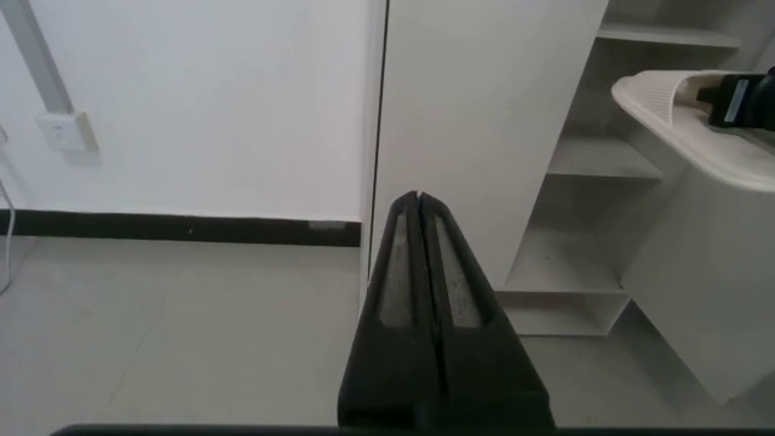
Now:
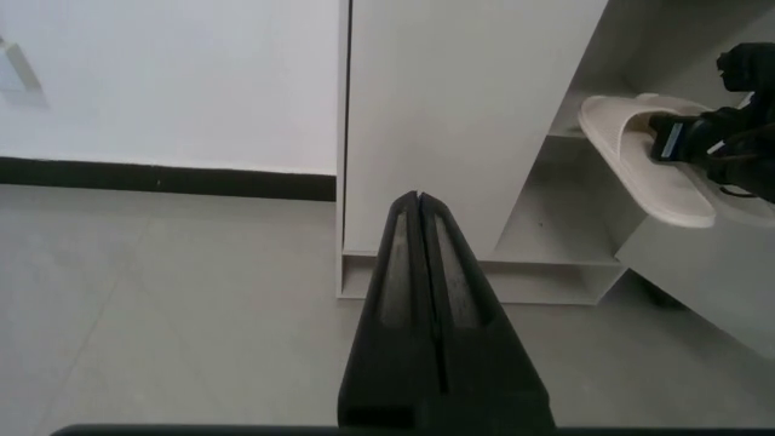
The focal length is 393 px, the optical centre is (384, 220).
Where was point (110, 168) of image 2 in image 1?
[149, 219]
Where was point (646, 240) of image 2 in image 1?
[644, 266]
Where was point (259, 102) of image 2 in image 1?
[288, 156]
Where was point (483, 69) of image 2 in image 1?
[491, 118]
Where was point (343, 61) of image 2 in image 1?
[376, 114]
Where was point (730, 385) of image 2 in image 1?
[746, 409]
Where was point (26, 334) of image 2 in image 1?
[67, 373]
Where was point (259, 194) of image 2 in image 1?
[283, 240]
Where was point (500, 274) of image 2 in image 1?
[512, 308]
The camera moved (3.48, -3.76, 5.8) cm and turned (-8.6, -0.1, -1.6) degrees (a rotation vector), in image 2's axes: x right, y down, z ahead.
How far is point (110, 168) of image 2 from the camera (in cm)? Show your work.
Match in image 1: (149, 219)
Lens distortion: small
With the camera's turn undone = (149, 219) rotated by (8.6, 0.1, 1.6) degrees = (148, 153)
Parallax in x = 148 - 110 = 38 px
Pixels from centre = 148 - 384 = -236 px
Depth = (focal length × move right - pixels from centre × move ahead) / parallax = (393 × 3.48 - (-236) × 5.8) / 38 = (1367.64 - (-1368.8)) / 38 = 2736.44 / 38 = 72.0 cm
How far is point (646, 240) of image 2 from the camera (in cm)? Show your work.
Match in image 1: (644, 266)
Lens distortion: small
With the camera's turn undone = (644, 266) rotated by (8.6, 0.1, 1.6) degrees = (642, 214)
Parallax in y = 214 - 240 = -26 px
Pixels from centre = 214 - 220 = -6 px
Depth = (focal length × move down - pixels from centre × move ahead) / parallax = (393 × (-3.76) - (-6) × 5.8) / (-26) = (-1477.68 - (-34.8)) / (-26) = -1442.88 / (-26) = 55.5 cm
